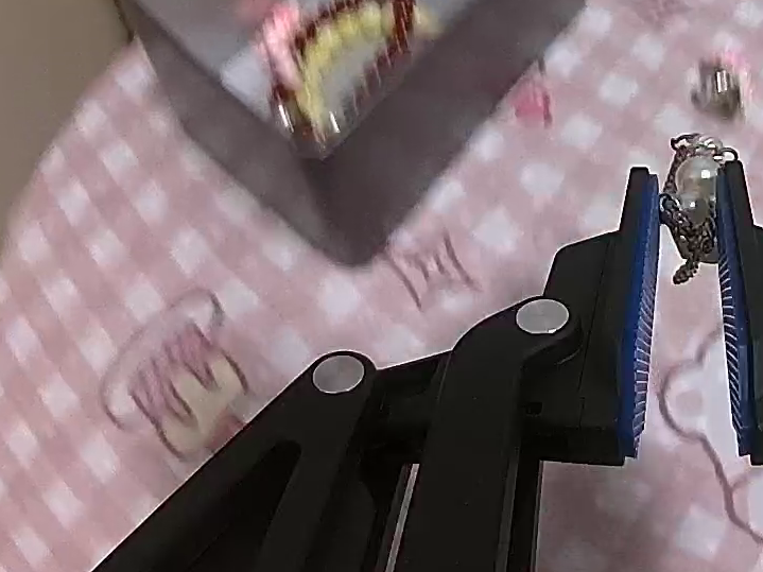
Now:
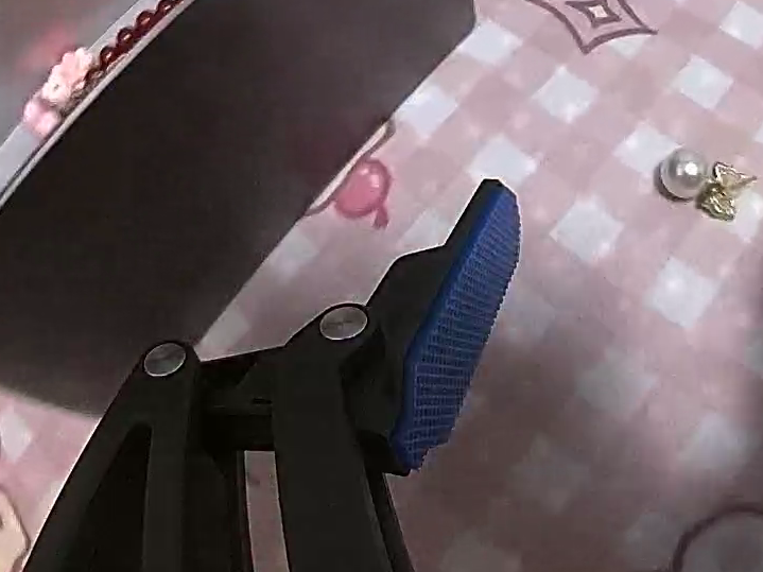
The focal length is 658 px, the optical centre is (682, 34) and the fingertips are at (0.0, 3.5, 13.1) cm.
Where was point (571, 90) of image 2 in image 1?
[651, 48]
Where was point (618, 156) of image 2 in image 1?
[684, 83]
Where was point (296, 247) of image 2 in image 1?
[489, 135]
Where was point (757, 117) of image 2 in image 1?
[761, 63]
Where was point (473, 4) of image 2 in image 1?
out of view
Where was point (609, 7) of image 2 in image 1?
out of view
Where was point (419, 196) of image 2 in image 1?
[570, 106]
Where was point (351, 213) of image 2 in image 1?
[527, 120]
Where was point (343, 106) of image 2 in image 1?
[511, 59]
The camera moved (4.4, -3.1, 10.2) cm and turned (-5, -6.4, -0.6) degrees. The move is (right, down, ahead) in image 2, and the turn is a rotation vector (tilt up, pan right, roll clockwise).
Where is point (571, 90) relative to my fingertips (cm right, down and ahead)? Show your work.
Same point in image 1: (651, 48)
Lens distortion: small
With the camera's turn undone = (651, 48) rotated by (5, 6.4, 0.6) degrees = (725, -10)
Disparity in x = 725 - 571 = 154 px
Pixels from centre = 725 - 682 = 43 px
Depth = (focal length · move right - pixels from centre · move ahead) / disparity = (658 · 4.4 - 43 · 10.2) / 154 = (2895.2 - 438.6) / 154 = 2456.6 / 154 = 16.0 cm
Right of the camera = (x - centre x) · depth / focal length = (571 - 682) · 16.0 / 658 = -2.7 cm
Down from the camera = (y - centre y) · depth / focal length = (90 - 34) · 16.0 / 658 = 1.4 cm
From the fingertips = (right, down, depth) - fingertips = (-2.7, 1.4, 16.0) - (0.0, 3.5, 13.1) = (-2.7, -2.1, 2.9) cm
If I closed now, would that point be between the fingertips? no
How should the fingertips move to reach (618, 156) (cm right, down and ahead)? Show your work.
Same point in image 1: (684, 83)
Lens distortion: small
With the camera's turn undone = (684, 83) rotated by (5, 6.4, 0.6) degrees = (758, 26)
Disparity in x = 758 - 618 = 140 px
Pixels from centre = 758 - 682 = 76 px
Depth = (focal length · move right - pixels from centre · move ahead) / disparity = (658 · 4.4 - 76 · 10.2) / 140 = (2895.2 - 775.2) / 140 = 2120 / 140 = 15.1 cm
Right of the camera = (x - centre x) · depth / focal length = (618 - 682) · 15.1 / 658 = -1.5 cm
Down from the camera = (y - centre y) · depth / focal length = (156 - 34) · 15.1 / 658 = 2.8 cm
From the fingertips = (right, down, depth) - fingertips = (-1.5, 2.8, 15.1) - (0.0, 3.5, 13.1) = (-1.5, -0.7, 2.0) cm
If I closed now, would that point be between the fingertips? no
